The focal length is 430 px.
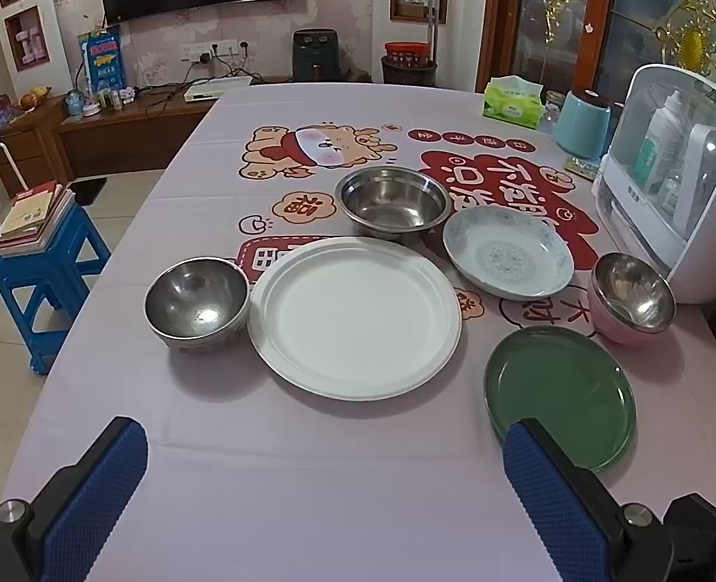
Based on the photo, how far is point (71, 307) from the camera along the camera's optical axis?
3.490ft

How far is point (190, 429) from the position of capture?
0.36 m

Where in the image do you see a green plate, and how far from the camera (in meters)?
(560, 397), 0.390 meters

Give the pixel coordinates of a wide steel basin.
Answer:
[390, 201]

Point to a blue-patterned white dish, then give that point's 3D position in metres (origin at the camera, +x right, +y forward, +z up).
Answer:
(507, 252), at (0.199, 0.543, 0.051)

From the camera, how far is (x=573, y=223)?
2.006ft

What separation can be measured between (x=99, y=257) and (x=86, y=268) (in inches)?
2.27

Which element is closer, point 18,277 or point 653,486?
point 653,486

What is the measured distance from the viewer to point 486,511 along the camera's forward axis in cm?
31.7

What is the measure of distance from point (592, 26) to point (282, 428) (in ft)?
3.42

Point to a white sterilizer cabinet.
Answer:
[691, 184]

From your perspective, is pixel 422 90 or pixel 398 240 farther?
pixel 422 90

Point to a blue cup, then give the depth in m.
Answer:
[584,123], 0.740 m

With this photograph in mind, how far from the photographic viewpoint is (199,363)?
1.341ft

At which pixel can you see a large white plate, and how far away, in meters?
(355, 316), 0.460 meters

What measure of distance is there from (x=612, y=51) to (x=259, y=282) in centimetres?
91.3

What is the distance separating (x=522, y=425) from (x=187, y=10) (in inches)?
95.77

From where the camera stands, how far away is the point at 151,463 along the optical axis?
0.33m

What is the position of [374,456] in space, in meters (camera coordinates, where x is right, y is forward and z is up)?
(0.016, 0.352, -0.143)

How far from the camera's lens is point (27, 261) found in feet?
2.99

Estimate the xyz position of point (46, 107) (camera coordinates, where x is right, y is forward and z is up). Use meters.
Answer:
(-1.701, 1.749, 1.051)

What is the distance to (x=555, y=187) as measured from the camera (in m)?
0.68

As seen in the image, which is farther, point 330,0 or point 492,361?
point 330,0
